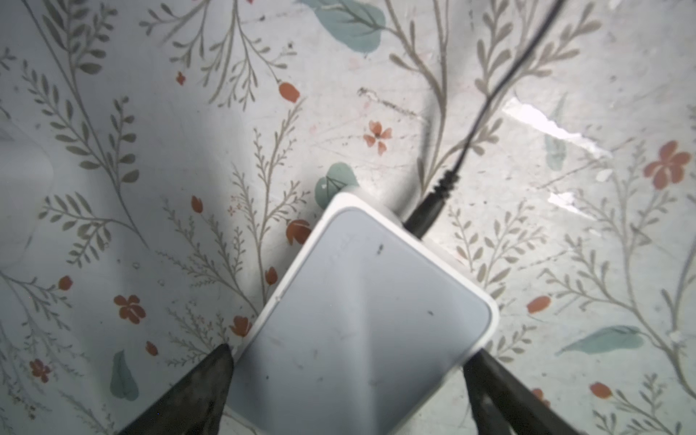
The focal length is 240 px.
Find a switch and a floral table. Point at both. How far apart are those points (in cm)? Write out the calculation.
Switch: pixel (361, 301), depth ≈ 8.4 cm
Floral table: pixel (131, 112), depth ≈ 10.3 cm
Offset across the image ≈ 11.8 cm
Depth offset = 10.3 - 8.4 = 1.9 cm
Total distance = sqrt(offset across the image^2 + depth offset^2) = sqrt(11.8^2 + 1.9^2) = 12.0 cm
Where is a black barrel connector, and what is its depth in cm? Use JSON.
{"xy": [425, 215], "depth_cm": 9.7}
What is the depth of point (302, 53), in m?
0.091
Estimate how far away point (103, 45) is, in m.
0.098
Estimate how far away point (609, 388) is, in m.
0.107
